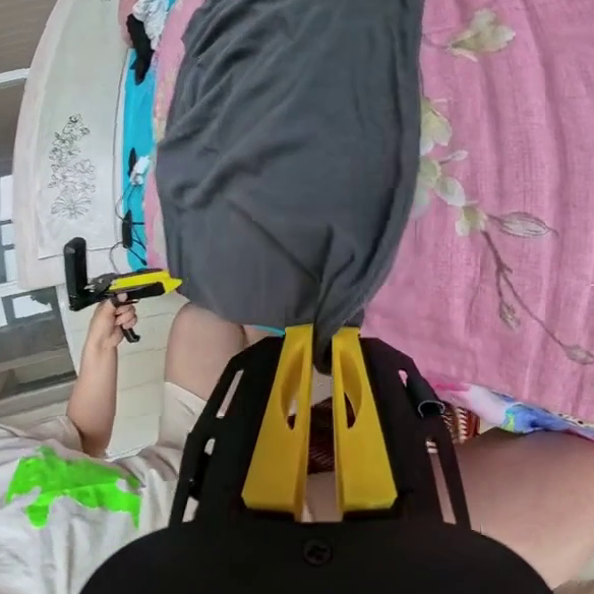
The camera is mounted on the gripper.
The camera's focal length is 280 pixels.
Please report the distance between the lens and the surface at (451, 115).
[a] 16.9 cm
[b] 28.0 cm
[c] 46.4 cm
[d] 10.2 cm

d

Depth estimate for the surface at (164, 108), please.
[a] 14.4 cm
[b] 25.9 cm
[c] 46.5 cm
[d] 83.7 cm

c

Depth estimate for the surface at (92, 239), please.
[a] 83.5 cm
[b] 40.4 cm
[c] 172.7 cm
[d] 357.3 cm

a

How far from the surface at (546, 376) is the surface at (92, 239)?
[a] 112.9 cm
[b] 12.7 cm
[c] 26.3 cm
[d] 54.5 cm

a

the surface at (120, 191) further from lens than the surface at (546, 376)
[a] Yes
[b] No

a

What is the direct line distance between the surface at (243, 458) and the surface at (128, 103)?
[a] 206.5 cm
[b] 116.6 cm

b

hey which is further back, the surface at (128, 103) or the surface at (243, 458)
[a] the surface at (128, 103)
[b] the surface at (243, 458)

a

